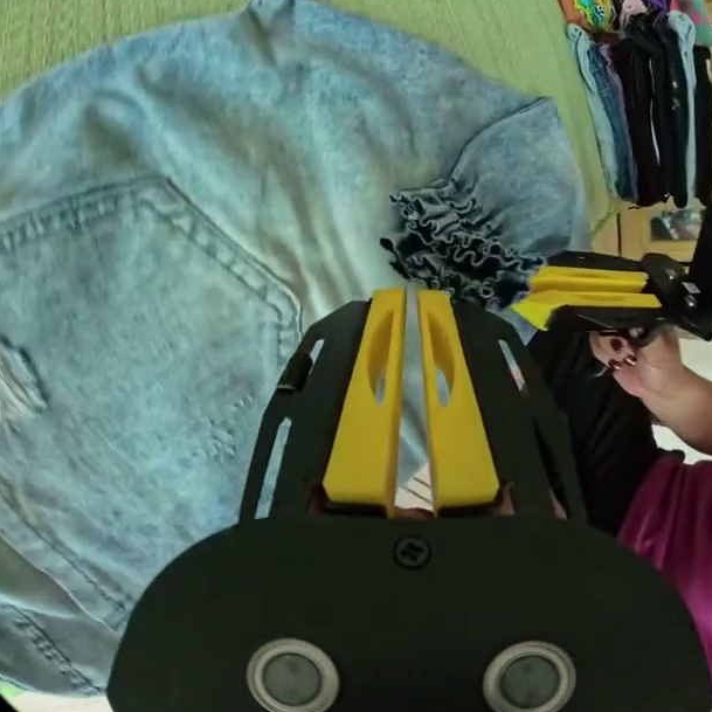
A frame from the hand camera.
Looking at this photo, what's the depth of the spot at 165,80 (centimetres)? 18.0 cm
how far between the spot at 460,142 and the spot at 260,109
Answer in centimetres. 30.4 cm
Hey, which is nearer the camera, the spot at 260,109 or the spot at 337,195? the spot at 260,109
